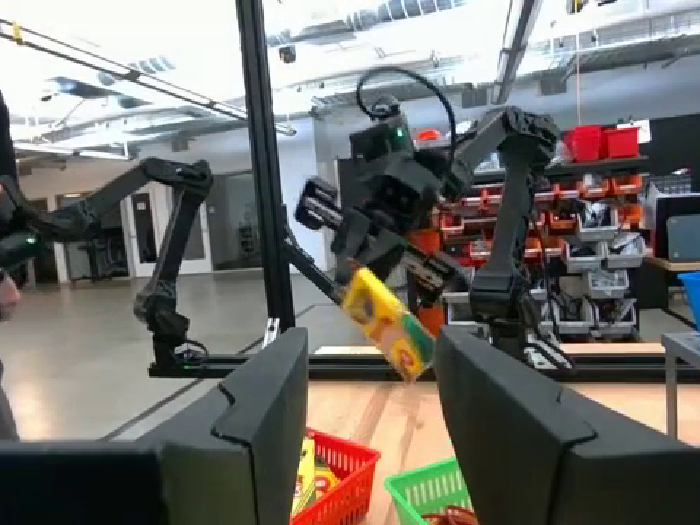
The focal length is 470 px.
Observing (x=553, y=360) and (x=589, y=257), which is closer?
(x=553, y=360)

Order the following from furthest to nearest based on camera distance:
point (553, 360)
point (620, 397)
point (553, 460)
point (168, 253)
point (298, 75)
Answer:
1. point (298, 75)
2. point (168, 253)
3. point (553, 360)
4. point (620, 397)
5. point (553, 460)

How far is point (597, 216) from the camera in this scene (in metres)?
2.091

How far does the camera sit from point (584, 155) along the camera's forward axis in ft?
6.961

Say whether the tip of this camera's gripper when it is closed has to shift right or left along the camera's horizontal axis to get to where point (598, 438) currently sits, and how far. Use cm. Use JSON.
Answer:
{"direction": "right", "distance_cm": 2.6}

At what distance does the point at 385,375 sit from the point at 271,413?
73.6 centimetres

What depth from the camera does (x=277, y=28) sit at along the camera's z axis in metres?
3.670

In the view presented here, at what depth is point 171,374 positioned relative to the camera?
0.856 metres

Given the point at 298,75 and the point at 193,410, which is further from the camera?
the point at 298,75

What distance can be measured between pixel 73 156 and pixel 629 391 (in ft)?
18.276

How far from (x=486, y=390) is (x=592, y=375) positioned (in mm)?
699

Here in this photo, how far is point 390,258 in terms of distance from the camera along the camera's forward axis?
0.479 meters

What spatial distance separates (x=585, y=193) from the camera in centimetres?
209.8

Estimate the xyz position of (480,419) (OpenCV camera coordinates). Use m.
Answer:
(0.022, 0.027, 0.083)

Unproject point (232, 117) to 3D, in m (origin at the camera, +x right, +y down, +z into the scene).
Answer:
(-1.268, -1.563, 5.046)

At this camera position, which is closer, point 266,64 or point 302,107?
point 266,64

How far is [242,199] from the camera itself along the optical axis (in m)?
4.938

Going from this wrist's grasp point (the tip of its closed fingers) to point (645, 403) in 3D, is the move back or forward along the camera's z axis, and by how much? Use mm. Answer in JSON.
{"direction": "forward", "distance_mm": 499}

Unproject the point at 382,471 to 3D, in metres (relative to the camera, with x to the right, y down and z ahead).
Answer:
(0.034, 0.220, 0.499)

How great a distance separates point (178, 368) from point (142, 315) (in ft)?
0.382

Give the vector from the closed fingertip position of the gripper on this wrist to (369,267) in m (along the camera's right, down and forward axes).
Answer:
(0.014, -0.014, 0.364)

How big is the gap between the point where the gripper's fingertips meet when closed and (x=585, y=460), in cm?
5.8

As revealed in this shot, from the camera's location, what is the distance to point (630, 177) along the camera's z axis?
2057 mm

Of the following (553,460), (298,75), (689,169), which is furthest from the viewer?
(298,75)

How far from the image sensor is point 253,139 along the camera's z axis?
764 millimetres

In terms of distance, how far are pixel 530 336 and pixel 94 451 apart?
2.509 feet

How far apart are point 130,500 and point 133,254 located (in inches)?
213.66
